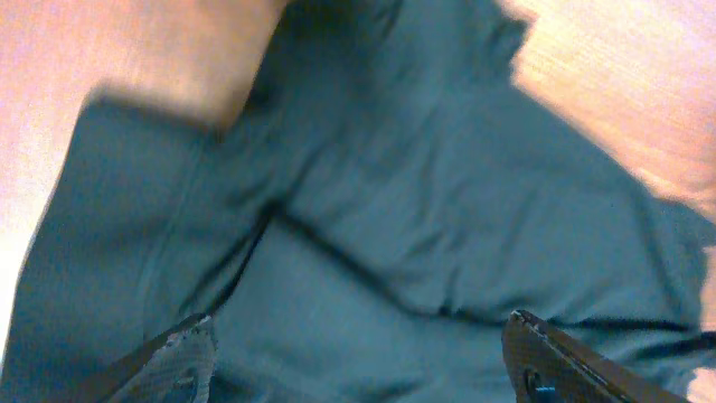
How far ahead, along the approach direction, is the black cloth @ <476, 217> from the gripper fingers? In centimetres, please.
approximately 21 cm
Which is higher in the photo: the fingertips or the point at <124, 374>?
the fingertips
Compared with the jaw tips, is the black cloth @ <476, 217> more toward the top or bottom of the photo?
top
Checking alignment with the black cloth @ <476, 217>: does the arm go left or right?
right
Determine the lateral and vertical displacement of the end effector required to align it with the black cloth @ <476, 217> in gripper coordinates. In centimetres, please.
right 10 cm / down 8 cm
